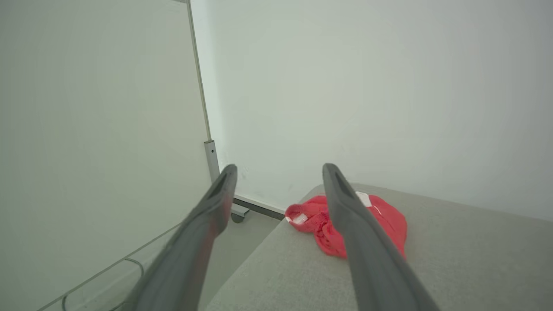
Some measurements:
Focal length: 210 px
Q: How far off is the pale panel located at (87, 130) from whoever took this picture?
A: I'd estimate 0.560 m.
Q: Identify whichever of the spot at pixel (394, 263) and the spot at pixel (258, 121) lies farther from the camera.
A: The spot at pixel (258, 121).
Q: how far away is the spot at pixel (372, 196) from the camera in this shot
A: The camera is 0.447 m from the spot at pixel (372, 196).
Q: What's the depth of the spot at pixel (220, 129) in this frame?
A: Somewhere near 0.966 m.
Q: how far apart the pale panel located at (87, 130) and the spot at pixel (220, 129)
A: I'd say 0.492 m.
